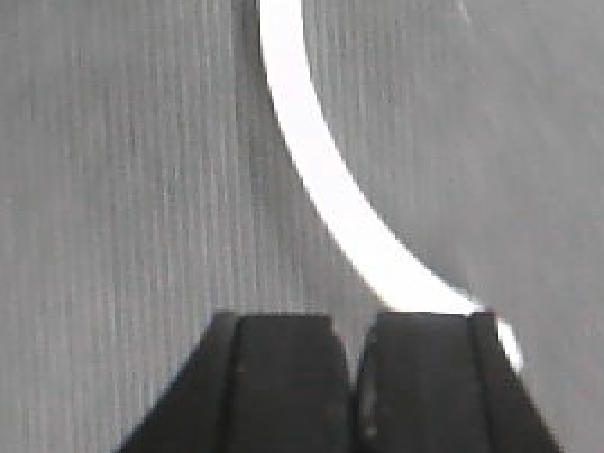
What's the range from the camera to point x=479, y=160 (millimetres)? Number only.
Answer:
233
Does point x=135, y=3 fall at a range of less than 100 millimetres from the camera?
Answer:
No
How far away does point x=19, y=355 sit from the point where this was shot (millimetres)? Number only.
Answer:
232
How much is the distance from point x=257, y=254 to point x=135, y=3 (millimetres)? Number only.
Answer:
57
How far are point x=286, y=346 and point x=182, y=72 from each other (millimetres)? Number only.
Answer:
129
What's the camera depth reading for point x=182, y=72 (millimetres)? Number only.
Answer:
223
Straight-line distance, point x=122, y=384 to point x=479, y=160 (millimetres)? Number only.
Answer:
87
